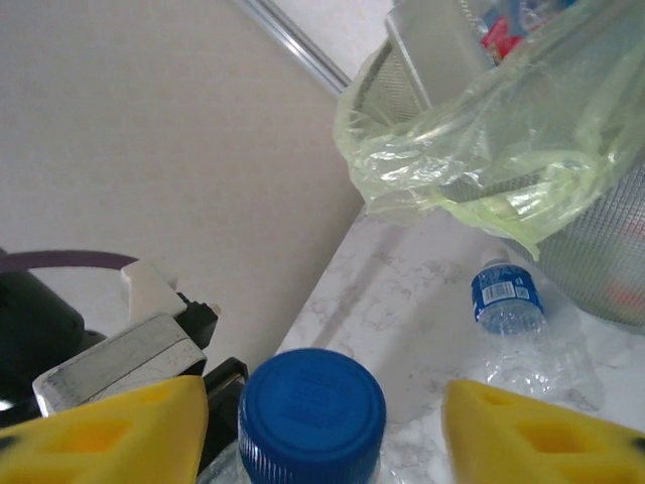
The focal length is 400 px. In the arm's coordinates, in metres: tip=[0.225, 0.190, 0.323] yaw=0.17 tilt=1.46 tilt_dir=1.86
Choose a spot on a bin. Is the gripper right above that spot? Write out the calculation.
Bin: pixel (474, 151)
Going straight down, the gripper lands: below the image
Gap right in the image ≈ 0.058 m
Gap up in the image ≈ 0.121 m
Image right, in the arm's axes = (cos(yaw), sin(yaw)) = (cos(0.17), sin(0.17)) = (0.986, 0.169)
Image up, in the arm's axes = (-sin(yaw), cos(yaw)) = (-0.169, 0.986)
Move = gap right × image right + gap up × image up = 0.058 × (0.986, 0.169) + 0.121 × (-0.169, 0.986) = (0.037, 0.129) m
New position = tip + move = (0.225, 0.190) + (0.037, 0.129) = (0.262, 0.319) m
Length of the move = √(0.037² + 0.129²) = 0.134 m
Lined up (within 0.02 m)? 0.134 ≥ 0.02, so no
